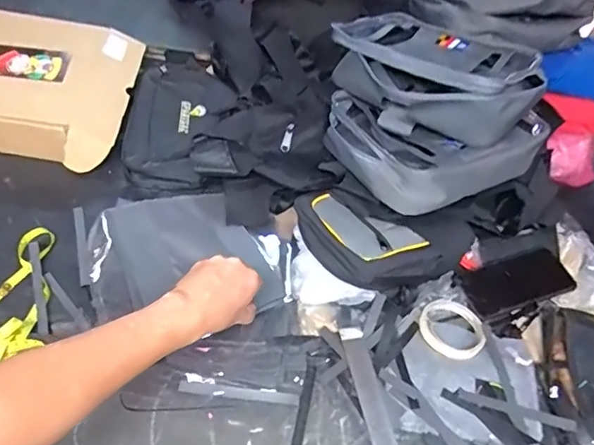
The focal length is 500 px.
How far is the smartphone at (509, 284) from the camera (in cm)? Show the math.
Edge pixels: (467, 297), (560, 262)
True span parallel to the image plane ~ 14.5 cm
Span in the image = sqrt((560 - 467)**2 + (297 - 262)**2) = 99 px
Depth = focal length * true span / span in the image = 500 * 14.5 / 99 = 73.2 cm
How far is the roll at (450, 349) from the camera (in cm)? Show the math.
Edge pixels: (419, 329), (483, 329)
True span parallel to the image plane ~ 8.6 cm
Span in the image = 483 - 419 = 64 px
Depth = focal length * true span / span in the image = 500 * 8.6 / 64 = 67.2 cm
